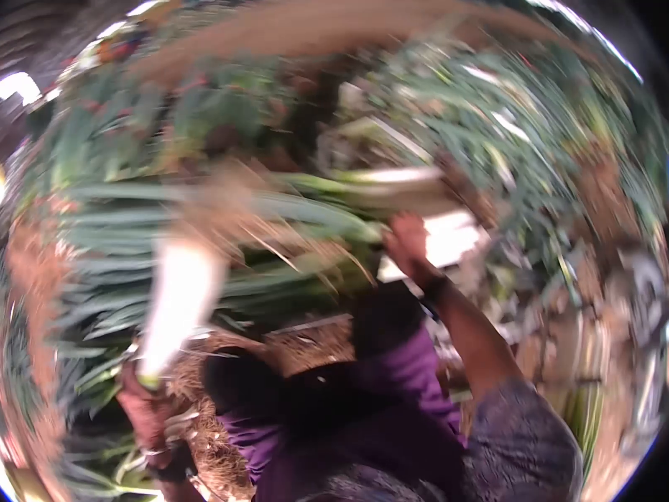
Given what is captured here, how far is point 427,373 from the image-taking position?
0.368 m

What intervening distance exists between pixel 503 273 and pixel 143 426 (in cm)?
105.3

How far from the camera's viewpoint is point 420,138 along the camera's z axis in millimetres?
858

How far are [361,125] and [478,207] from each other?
1.962ft

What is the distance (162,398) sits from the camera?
26.0 centimetres

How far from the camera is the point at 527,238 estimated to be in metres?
0.817

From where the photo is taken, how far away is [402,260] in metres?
0.469

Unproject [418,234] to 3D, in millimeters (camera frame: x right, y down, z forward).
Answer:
(164, -31, 479)

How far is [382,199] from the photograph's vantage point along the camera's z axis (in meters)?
0.580

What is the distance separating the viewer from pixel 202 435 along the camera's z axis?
533 mm

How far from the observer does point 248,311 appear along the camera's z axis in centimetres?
49.2

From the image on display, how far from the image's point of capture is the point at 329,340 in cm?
77.2

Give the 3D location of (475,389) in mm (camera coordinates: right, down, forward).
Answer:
(184, 176, 259)

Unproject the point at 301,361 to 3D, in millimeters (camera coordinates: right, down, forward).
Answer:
(-95, 337, 728)
